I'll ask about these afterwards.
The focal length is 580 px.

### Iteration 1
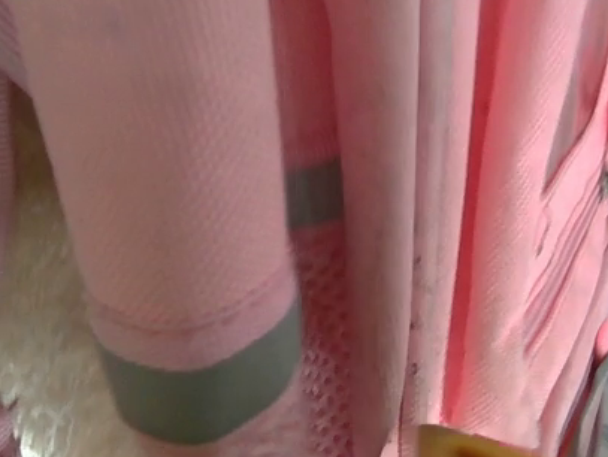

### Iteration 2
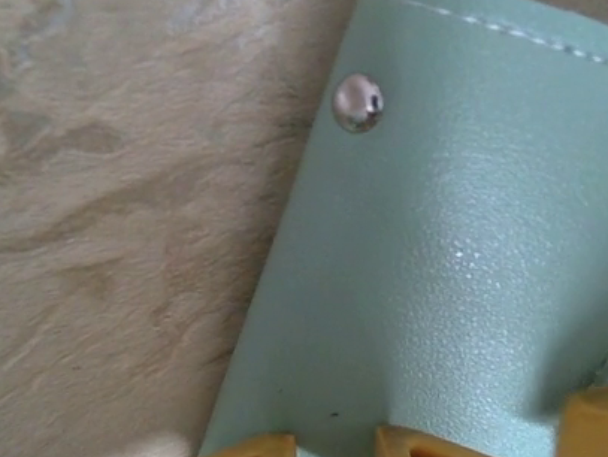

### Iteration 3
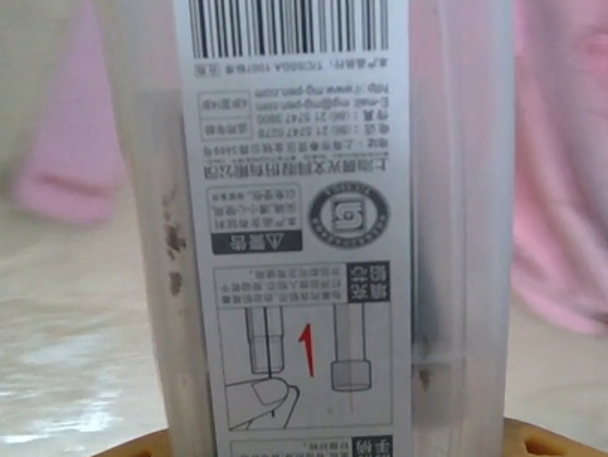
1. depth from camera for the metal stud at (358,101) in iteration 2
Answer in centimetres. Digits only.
6.8

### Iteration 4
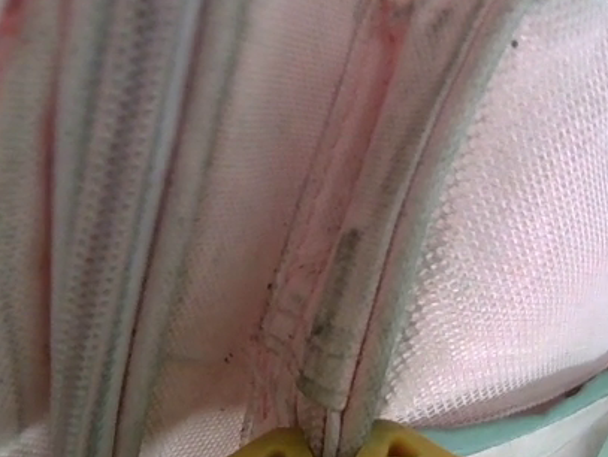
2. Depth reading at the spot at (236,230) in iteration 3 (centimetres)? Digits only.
6.2
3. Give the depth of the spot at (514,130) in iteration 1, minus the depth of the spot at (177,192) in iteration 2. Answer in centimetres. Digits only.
3.6

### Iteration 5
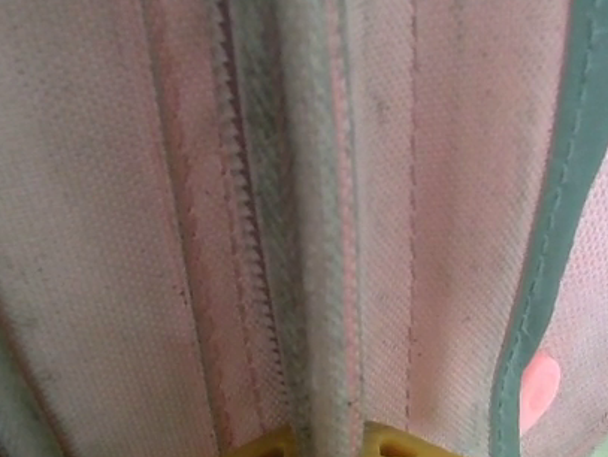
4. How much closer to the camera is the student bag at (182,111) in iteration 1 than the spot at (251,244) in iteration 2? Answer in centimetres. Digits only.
3.2
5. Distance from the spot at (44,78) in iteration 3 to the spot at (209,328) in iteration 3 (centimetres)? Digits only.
13.6
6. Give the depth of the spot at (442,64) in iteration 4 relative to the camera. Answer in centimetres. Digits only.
8.6
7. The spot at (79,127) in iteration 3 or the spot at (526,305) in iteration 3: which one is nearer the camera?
spot at (79,127) in iteration 3
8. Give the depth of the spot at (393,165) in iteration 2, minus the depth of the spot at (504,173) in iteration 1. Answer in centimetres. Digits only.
-4.3
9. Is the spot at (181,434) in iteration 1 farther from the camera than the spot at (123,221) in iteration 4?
Nope
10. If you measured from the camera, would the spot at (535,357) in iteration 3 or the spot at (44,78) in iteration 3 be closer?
spot at (44,78) in iteration 3
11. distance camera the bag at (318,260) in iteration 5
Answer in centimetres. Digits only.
6.5
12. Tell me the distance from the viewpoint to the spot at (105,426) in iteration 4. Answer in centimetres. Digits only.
9.7
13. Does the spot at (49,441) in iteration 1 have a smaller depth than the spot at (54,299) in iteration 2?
Nope
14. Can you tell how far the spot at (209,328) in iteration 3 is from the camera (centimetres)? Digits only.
6.5
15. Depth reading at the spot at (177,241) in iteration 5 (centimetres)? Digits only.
7.9
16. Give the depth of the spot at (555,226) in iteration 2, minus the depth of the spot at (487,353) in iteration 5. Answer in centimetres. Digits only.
-2.3
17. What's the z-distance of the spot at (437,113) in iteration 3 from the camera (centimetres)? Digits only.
6.1
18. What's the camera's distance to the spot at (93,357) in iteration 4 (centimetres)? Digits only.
9.2
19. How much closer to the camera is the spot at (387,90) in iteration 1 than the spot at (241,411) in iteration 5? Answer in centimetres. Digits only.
2.0
